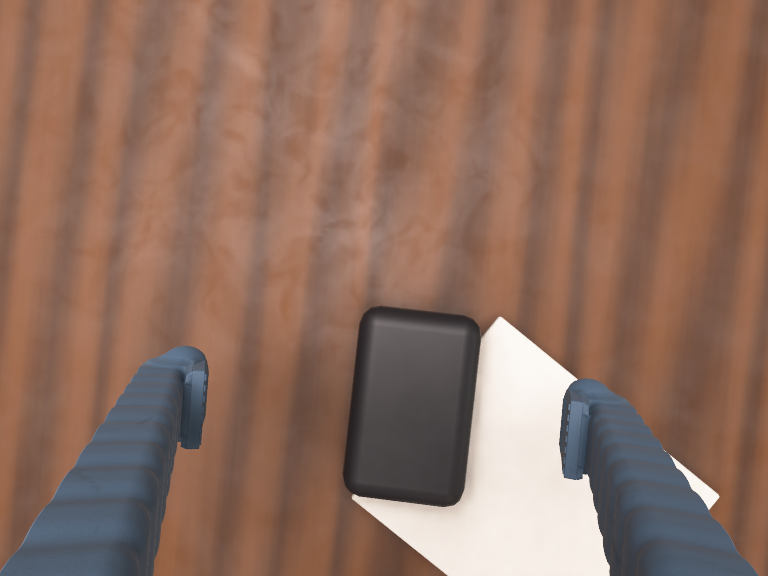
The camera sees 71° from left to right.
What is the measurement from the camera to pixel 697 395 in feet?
1.354

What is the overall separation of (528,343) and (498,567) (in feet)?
0.568

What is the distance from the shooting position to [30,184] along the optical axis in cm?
40.5

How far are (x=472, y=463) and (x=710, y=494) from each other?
18.4 centimetres

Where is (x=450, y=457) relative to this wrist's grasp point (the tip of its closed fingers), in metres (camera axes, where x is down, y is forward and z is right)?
(0.054, 0.079, 0.046)

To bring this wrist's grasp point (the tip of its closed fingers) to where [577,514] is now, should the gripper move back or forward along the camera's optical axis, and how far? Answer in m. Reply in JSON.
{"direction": "forward", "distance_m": 0.113}

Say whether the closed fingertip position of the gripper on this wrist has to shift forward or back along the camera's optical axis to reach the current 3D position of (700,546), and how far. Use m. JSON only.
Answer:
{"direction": "back", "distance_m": 0.176}

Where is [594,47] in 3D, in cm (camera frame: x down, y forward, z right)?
(-18.3, 40.6, 16.0)

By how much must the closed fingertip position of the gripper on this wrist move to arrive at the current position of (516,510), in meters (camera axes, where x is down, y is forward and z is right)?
(0.105, 0.112, 0.101)

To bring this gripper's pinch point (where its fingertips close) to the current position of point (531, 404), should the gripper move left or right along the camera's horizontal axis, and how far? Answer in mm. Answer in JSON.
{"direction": "right", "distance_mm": 112}

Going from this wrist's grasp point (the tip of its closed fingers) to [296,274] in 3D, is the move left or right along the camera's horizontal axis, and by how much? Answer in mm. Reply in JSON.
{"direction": "left", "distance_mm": 67}

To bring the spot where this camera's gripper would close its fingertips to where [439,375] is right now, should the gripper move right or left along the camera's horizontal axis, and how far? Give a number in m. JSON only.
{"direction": "right", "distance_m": 0.039}

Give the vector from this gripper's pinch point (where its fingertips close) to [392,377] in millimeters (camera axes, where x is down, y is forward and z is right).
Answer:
(-1, 81, 6)

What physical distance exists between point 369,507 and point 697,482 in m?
0.252

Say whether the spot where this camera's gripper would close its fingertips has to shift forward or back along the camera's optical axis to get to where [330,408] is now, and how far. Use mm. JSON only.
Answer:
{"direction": "forward", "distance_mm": 114}

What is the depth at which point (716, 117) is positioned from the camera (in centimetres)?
40.8

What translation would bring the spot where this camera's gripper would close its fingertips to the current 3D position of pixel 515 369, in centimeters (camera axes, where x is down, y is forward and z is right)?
(-0.3, 11.0, 10.0)

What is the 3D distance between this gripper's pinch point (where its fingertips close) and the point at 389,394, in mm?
82

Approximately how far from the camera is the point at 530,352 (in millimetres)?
406

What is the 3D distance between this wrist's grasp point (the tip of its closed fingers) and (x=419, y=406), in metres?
0.086
